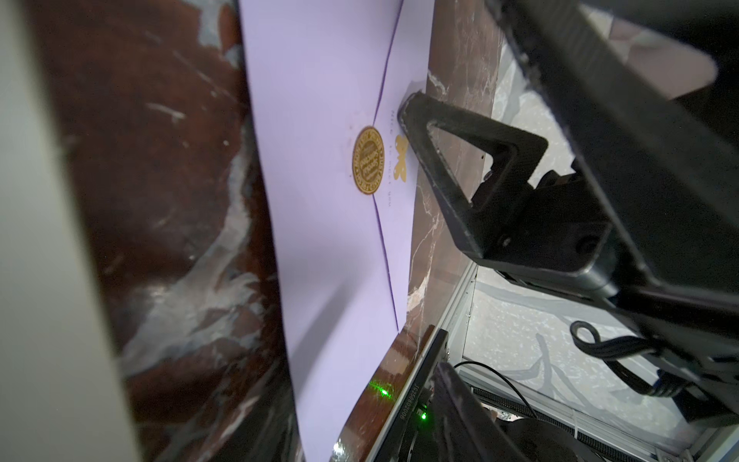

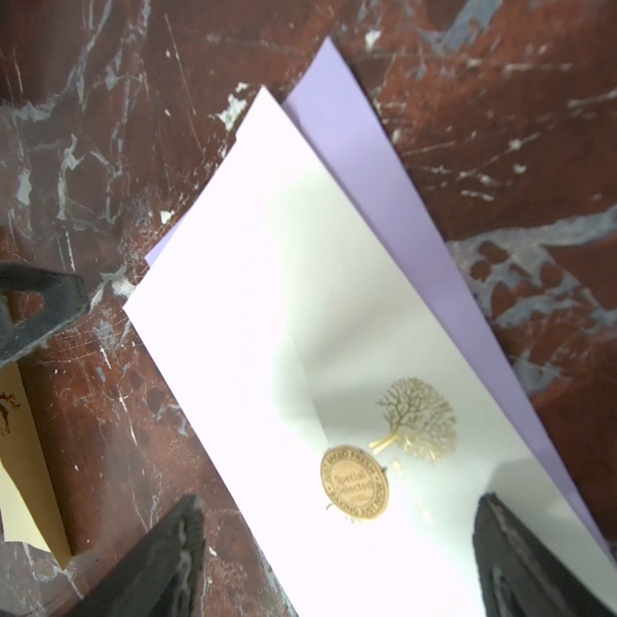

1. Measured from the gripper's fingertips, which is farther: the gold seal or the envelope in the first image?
envelope
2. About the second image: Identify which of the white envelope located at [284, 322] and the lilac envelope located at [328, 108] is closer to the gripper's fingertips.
white envelope
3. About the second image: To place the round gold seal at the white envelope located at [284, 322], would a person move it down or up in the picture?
up
